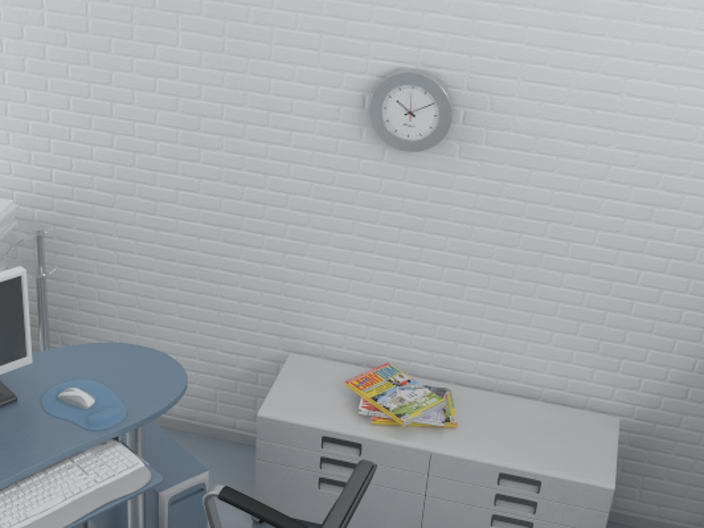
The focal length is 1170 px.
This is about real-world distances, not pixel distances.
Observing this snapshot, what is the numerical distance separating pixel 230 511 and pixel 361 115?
5.05 ft

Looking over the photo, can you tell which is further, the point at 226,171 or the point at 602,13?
the point at 226,171

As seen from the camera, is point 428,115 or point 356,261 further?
point 356,261

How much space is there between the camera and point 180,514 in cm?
383

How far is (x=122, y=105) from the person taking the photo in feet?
13.7

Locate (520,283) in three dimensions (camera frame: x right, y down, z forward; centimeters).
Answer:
(59, 7, 412)

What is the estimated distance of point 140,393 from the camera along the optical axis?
3.65m

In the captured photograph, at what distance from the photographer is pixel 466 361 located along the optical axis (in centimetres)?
432

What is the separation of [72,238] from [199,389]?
0.78 meters

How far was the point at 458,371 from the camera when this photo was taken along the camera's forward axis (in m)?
4.34

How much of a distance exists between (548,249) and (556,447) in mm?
680

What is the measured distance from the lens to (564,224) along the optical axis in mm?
3984

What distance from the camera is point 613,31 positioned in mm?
3653

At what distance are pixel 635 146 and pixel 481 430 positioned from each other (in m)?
1.10

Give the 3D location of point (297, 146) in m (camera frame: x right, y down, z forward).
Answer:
(-0.19, -0.41, 4.09)

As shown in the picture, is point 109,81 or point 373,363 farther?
point 373,363

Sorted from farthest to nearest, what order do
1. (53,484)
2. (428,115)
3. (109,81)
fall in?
(109,81), (428,115), (53,484)

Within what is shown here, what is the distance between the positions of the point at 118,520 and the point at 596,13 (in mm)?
2318

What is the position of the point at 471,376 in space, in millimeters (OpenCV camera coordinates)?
(442, 416, 4341)

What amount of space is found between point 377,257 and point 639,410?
1096 millimetres

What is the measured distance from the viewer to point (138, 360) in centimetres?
381

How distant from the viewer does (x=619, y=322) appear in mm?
4097

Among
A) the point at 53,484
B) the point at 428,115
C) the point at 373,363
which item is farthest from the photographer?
the point at 373,363
